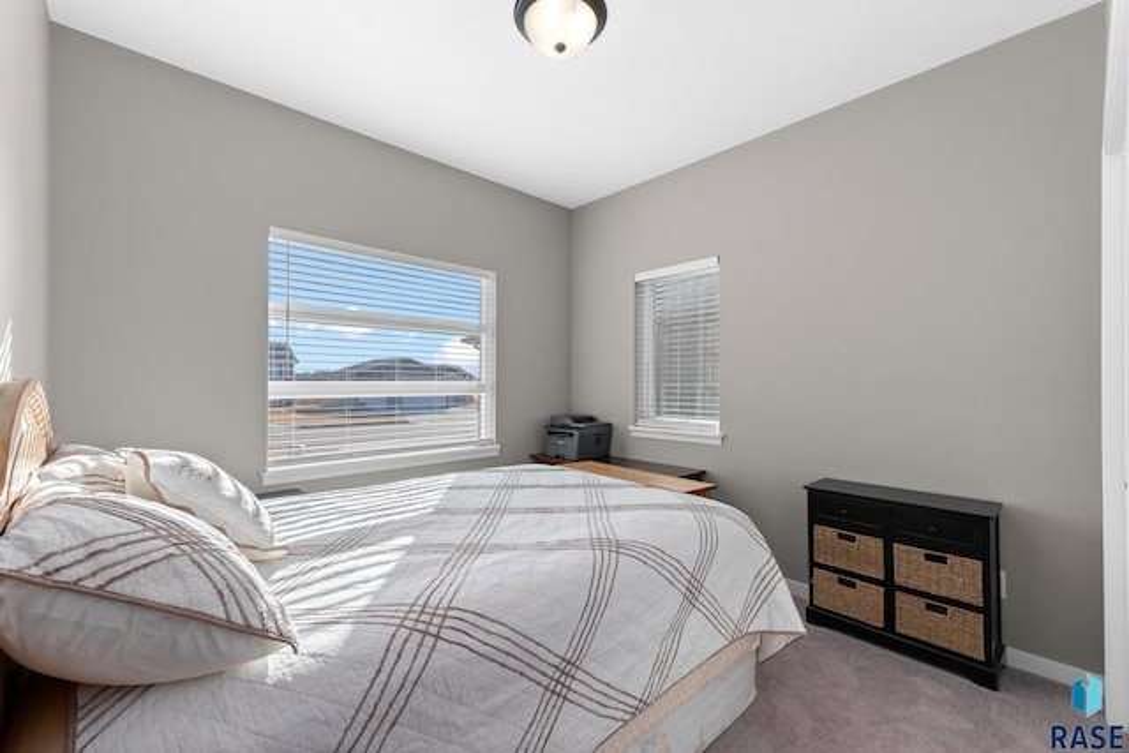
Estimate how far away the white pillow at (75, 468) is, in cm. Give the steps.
Endpoints: (37, 472), (125, 481)
Real size: about 23.2 cm
Size in the image = sqrt((125 - 37)^2 + (481 - 472)^2) = 88 px
Focal length: about 500 px
Depth = focal length * real size / size in the image = 500 * 23.2 / 88 = 131.8 cm
